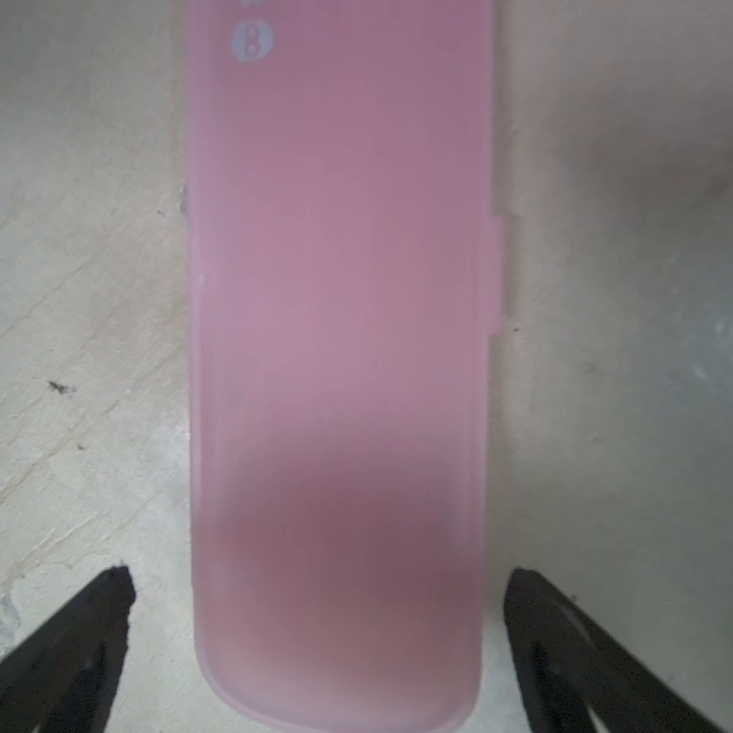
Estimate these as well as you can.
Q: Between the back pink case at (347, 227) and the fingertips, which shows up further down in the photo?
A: The fingertips.
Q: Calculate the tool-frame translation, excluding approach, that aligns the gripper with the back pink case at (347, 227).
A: Right: 0.7 centimetres; up: 6.8 centimetres.
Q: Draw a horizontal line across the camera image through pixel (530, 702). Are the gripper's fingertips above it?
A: Yes.
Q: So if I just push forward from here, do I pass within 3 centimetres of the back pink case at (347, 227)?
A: No.
